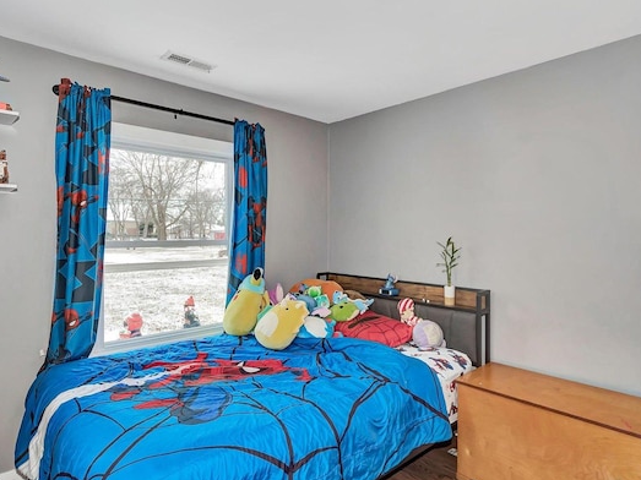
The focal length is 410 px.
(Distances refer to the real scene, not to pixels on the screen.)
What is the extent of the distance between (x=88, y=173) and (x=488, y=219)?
259 centimetres

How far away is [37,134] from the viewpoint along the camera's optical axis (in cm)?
249

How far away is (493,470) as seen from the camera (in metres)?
2.18

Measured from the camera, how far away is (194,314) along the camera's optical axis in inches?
129

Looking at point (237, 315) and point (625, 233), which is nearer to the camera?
point (625, 233)

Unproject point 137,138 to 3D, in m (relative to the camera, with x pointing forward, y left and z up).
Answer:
(2.87, 1.24, 0.69)

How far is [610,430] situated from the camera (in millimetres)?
1774

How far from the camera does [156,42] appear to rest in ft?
7.77

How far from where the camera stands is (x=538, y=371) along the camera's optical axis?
8.14 feet

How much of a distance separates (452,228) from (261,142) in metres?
1.69

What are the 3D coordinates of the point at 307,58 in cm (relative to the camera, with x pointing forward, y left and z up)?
(253, 8, 112)

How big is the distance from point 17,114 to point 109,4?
0.79 m

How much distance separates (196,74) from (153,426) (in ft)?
7.29

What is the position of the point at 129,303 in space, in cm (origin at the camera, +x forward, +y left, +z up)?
(296, 133, -44)

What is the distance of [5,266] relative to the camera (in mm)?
2408

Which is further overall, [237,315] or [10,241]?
[237,315]

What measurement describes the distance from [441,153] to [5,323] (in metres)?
2.98

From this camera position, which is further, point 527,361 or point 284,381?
point 527,361

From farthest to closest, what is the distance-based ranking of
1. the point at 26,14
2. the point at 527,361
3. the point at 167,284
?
the point at 167,284 → the point at 527,361 → the point at 26,14

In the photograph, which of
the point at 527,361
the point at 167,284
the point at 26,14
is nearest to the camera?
the point at 26,14

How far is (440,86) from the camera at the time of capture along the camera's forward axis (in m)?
2.92

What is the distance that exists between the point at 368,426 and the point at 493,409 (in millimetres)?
753

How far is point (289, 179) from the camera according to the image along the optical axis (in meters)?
3.71
